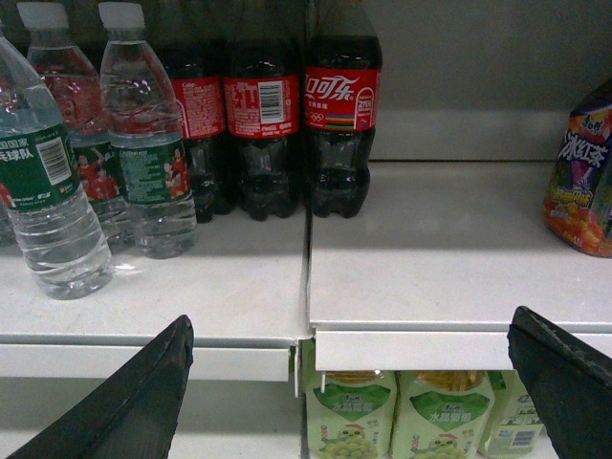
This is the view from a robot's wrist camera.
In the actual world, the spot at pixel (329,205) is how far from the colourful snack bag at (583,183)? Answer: 24.7 cm
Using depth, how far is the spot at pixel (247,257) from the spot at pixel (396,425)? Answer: 25.2 cm
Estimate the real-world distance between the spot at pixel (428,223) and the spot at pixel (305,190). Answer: 14.5 cm
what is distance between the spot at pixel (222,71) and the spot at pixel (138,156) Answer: 12.1 cm
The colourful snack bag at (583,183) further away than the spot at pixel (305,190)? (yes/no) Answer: no
